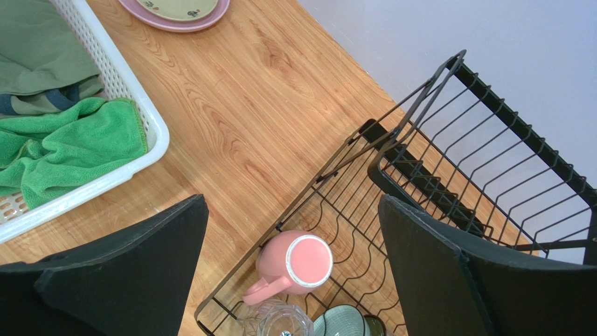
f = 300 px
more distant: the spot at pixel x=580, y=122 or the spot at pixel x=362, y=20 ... the spot at pixel x=362, y=20
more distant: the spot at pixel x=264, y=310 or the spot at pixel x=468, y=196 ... the spot at pixel x=468, y=196
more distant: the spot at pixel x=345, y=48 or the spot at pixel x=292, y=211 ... the spot at pixel x=345, y=48
